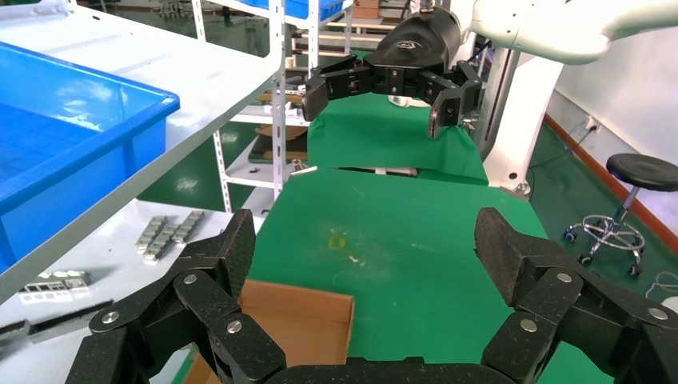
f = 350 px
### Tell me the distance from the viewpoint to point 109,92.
14.9 in

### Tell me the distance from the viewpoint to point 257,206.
79.2 in

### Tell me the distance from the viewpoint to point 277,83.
28.8 in

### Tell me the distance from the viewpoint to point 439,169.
56.4 in

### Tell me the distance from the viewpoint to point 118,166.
12.5 in

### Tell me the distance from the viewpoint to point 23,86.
15.4 in

